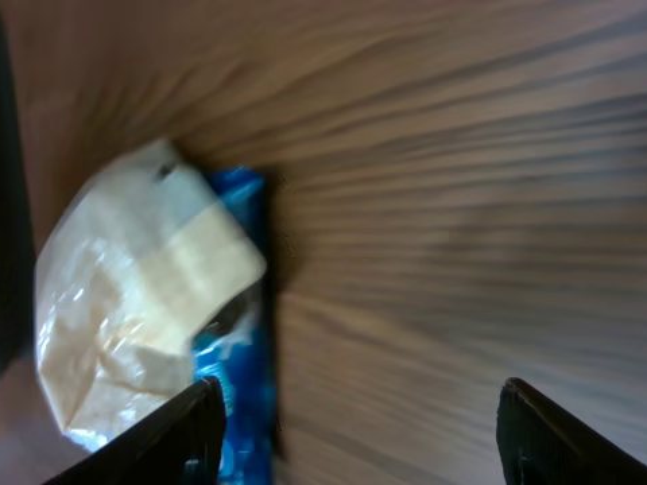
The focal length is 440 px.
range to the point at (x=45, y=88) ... 14 in.
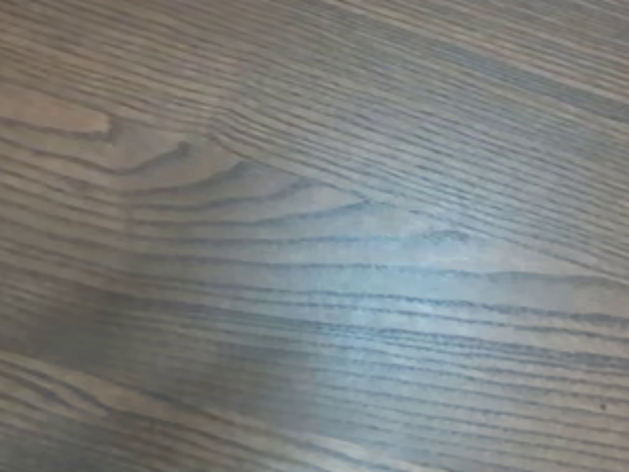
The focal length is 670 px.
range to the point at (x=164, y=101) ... 13 in.
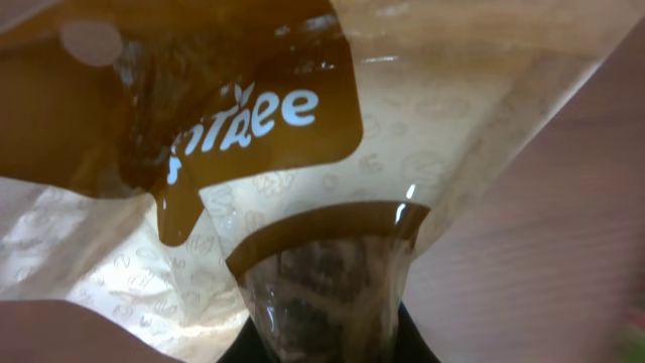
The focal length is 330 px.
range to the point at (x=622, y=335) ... 10 in.
